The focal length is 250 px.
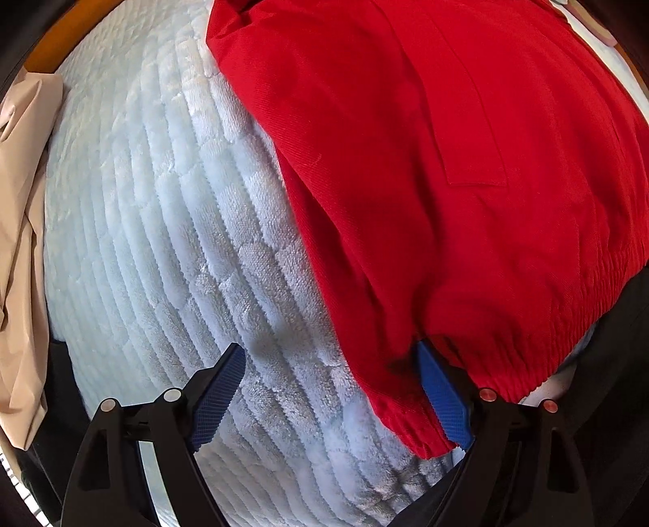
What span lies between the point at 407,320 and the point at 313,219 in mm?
58

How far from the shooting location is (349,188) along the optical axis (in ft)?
0.297

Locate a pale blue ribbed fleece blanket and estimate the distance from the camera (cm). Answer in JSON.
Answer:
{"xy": [170, 226], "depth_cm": 11.2}

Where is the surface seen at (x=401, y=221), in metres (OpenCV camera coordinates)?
(0.030, -0.023, 0.095)

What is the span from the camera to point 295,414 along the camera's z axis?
12.1cm

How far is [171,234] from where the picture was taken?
0.112 metres

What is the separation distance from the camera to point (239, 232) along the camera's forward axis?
4.29 inches

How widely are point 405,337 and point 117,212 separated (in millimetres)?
184

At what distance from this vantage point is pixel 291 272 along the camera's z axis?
11.1cm

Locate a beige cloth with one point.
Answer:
(20, 226)

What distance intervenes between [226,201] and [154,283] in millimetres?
65

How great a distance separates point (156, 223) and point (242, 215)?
0.057 meters

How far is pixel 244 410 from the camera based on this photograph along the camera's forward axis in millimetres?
121

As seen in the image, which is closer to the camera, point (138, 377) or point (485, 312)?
point (485, 312)

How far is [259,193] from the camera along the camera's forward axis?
106 millimetres

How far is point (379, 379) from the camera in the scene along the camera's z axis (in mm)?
104

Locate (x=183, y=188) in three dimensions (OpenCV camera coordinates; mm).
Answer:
(-75, -47, 108)

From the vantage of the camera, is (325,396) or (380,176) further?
(325,396)
